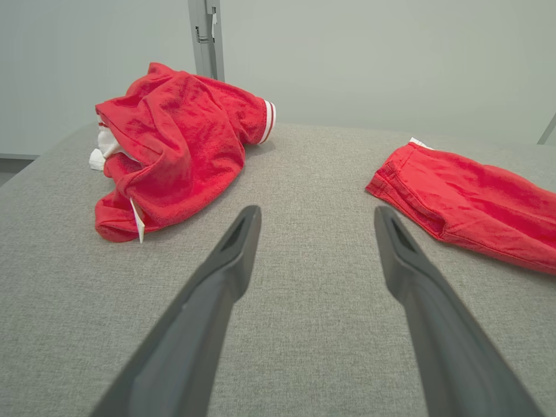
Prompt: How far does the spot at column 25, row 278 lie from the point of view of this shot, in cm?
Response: I'd estimate 23.6 centimeters.

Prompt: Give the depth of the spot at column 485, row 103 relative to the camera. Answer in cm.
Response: Looks like 67.9 centimeters.

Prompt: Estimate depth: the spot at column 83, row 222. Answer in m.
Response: Roughly 0.278 meters.

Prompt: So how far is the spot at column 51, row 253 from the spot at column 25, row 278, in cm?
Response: It's about 2.5 centimeters.

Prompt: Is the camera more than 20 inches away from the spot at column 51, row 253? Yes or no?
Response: no

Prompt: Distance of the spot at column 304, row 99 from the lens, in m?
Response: It's about 0.715 meters away.

